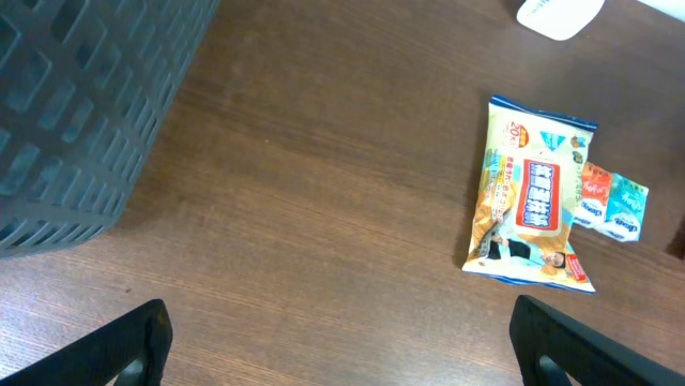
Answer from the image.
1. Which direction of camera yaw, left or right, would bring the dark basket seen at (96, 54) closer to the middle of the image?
left
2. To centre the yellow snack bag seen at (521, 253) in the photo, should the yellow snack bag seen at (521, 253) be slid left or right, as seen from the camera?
left
